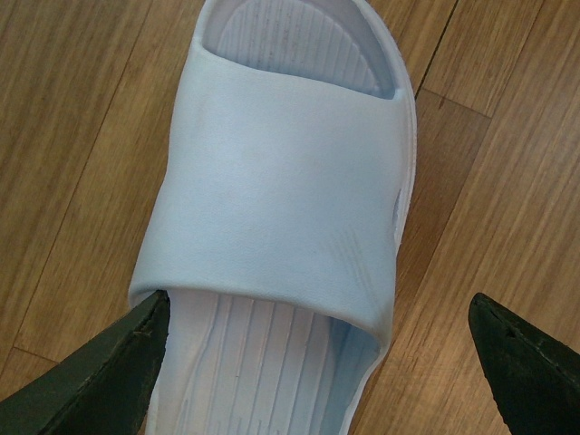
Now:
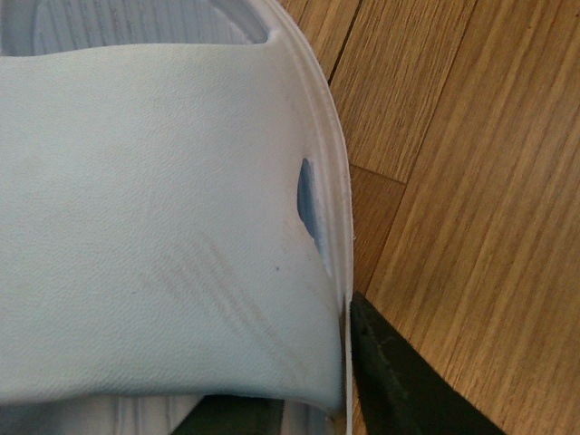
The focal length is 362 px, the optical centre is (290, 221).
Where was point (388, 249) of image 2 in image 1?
[476, 164]
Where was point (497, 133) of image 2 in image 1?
[558, 84]
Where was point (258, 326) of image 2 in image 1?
moved
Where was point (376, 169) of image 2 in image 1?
[471, 106]
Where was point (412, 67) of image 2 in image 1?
[501, 30]
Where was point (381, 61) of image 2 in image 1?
[480, 24]
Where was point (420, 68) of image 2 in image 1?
[507, 31]
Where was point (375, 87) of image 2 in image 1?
[474, 44]
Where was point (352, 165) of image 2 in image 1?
[455, 102]
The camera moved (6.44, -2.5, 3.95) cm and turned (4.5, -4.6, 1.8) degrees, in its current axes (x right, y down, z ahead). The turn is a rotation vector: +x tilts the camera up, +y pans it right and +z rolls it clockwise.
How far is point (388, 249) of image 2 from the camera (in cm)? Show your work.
In image 1: (476, 164)
Lens distortion: small
Corrected for the turn = (476, 164) rotated by (-4.5, 4.6, -1.8) degrees = (511, 184)
Parallax in x = 511 - 388 = 123 px
Pixels from centre = 511 - 290 = 221 px
Depth = (focal length · move right - pixels from centre · move ahead) / parallax = (362 · 6.44 - 221 · 3.95) / 123 = (2331.28 - 872.95) / 123 = 1458.33 / 123 = 11.9 cm
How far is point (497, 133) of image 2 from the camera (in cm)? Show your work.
In image 1: (558, 84)
Lens distortion: small
Corrected for the turn = (558, 84) rotated by (-4.5, 4.6, -1.8) degrees = (593, 99)
Parallax in x = 593 - 497 = 96 px
Pixels from centre = 593 - 290 = 303 px
Depth = (focal length · move right - pixels from centre · move ahead) / parallax = (362 · 6.44 - 303 · 3.95) / 96 = (2331.28 - 1196.85) / 96 = 1134.43 / 96 = 11.8 cm
